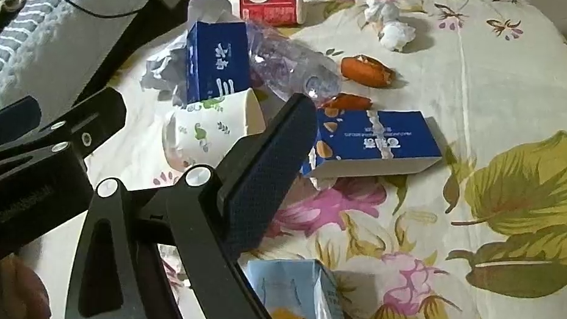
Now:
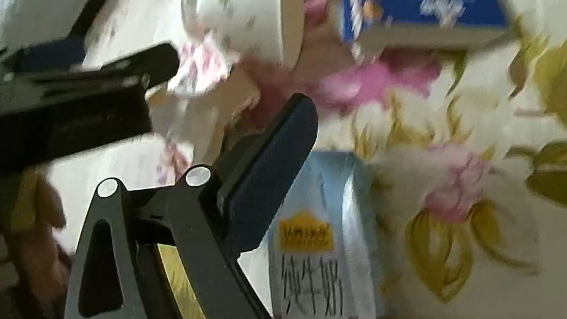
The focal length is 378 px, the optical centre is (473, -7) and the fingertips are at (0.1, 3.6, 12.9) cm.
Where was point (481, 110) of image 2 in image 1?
[423, 225]
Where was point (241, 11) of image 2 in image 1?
[215, 148]
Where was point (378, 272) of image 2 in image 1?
out of view
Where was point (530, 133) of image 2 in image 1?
[466, 240]
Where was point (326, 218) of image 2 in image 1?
[302, 314]
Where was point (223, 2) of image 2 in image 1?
[199, 140]
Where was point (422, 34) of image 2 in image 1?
[368, 165]
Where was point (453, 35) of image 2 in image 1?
[394, 165]
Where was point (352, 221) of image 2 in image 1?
[323, 315]
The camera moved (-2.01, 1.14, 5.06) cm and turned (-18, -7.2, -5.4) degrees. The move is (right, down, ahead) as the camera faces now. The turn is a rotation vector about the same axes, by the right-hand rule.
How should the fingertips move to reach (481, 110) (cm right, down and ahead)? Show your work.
Same point in image 1: (423, 225)
Lens distortion: too large to triangulate
Estimated depth ~ 21.8 cm
Right of the camera ~ 0.5 cm
Down from the camera ~ 7.0 cm
Offset = (right, down, depth) - fingertips = (0.5, 7.0, 21.8) - (0.1, 3.6, 12.9) = (0.4, 3.4, 8.9) cm
Between the fingers? no
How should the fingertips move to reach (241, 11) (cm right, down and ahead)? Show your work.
Same point in image 1: (215, 148)
Lens distortion: too large to triangulate
Estimated depth ~ 20.7 cm
Right of the camera ~ -14.7 cm
Down from the camera ~ 1.2 cm
Offset = (right, down, depth) - fingertips = (-14.7, 1.2, 20.7) - (0.1, 3.6, 12.9) = (-14.8, -2.4, 7.8) cm
Between the fingers? no
